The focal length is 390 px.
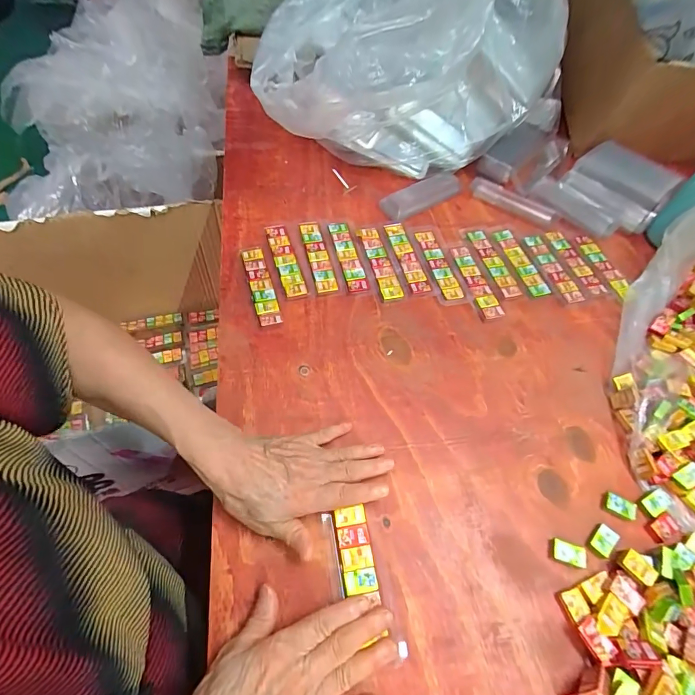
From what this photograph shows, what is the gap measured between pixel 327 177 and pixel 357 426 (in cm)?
39.7

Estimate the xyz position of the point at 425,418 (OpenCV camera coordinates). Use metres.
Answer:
(0.079, 0.073, 0.401)

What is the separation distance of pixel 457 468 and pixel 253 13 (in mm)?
882

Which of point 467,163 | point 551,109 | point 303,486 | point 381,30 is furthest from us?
point 551,109

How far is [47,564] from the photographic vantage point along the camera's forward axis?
0.717 feet

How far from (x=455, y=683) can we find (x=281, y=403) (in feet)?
0.864

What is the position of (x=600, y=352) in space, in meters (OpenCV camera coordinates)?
(0.298, 0.006, 0.464)

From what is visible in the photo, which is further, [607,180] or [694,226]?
[607,180]

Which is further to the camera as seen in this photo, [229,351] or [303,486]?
[229,351]

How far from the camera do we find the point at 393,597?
31.0 centimetres

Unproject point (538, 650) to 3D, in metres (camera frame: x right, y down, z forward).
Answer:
(0.148, 0.235, 0.304)

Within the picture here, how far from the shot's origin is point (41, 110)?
125.5 centimetres

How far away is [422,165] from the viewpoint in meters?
0.589

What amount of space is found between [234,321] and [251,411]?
110 mm

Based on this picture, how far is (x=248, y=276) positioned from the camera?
18.71 inches

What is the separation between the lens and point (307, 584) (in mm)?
311

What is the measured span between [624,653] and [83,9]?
2.307 metres

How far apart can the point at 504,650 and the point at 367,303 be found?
345 millimetres

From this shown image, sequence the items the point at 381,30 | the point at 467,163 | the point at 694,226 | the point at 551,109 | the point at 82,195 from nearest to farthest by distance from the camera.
the point at 381,30 → the point at 694,226 → the point at 467,163 → the point at 551,109 → the point at 82,195

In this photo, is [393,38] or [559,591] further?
[393,38]

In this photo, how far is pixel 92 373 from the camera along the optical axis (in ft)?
1.014

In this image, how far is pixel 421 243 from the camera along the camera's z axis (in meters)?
0.527

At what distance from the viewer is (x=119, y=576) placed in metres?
0.262
